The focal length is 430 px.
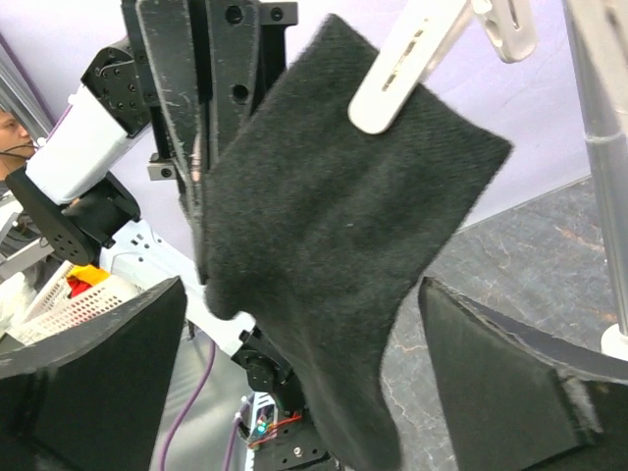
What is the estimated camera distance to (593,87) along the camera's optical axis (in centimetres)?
28.3

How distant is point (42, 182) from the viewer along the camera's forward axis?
427 mm

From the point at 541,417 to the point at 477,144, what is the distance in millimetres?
75

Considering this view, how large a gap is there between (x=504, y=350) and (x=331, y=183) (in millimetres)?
72

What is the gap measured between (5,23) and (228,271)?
28.97 inches

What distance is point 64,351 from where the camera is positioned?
3.23 inches

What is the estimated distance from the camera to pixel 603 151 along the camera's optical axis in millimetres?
304

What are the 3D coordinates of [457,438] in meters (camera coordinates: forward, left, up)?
(0.115, -0.039, -0.055)

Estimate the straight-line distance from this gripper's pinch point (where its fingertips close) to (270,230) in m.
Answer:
0.022

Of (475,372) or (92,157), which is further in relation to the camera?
(92,157)

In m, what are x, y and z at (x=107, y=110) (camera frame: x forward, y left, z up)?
(0.330, 0.163, 0.099)

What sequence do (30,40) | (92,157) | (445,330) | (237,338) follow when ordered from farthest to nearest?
(30,40) → (237,338) → (92,157) → (445,330)

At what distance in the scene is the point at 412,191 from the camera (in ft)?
0.417

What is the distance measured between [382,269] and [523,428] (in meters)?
0.065

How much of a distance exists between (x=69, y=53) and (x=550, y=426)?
79.8 centimetres

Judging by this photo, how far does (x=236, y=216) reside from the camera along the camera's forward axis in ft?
0.510

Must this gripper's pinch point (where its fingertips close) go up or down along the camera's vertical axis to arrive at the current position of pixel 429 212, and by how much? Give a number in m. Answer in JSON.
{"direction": "up", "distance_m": 0.024}

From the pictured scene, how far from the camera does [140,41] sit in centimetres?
19.1

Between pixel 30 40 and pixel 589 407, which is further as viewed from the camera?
pixel 30 40

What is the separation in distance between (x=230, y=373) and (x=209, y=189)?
0.602 meters

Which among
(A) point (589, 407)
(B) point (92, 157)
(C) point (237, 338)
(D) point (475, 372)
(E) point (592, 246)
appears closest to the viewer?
(A) point (589, 407)

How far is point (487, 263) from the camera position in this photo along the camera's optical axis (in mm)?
632

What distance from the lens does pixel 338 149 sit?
132mm

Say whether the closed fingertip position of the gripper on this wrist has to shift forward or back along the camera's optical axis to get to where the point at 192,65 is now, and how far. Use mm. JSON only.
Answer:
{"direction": "forward", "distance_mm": 34}

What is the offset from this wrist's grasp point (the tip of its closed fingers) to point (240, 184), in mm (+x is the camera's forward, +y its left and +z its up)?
(3, 22, 35)

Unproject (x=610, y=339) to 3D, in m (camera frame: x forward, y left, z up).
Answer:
(0.421, -0.293, -0.102)

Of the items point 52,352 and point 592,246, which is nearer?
point 52,352
